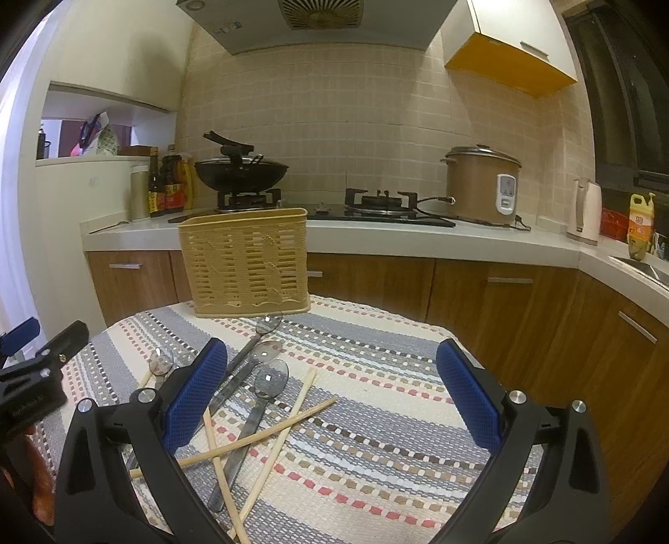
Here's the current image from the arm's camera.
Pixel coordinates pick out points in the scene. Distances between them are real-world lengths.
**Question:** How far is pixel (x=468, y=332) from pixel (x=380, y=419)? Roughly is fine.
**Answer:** approx. 18 inches

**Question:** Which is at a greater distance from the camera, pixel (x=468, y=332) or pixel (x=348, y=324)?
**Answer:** pixel (x=468, y=332)

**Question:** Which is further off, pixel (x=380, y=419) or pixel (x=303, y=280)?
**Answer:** pixel (x=303, y=280)

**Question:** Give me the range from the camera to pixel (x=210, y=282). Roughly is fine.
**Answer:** approx. 14 inches

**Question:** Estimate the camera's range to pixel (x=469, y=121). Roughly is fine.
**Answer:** approx. 35 inches

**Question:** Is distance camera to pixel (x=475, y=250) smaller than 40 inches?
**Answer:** yes

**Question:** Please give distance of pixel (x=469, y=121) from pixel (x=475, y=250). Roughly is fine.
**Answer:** approx. 32 inches

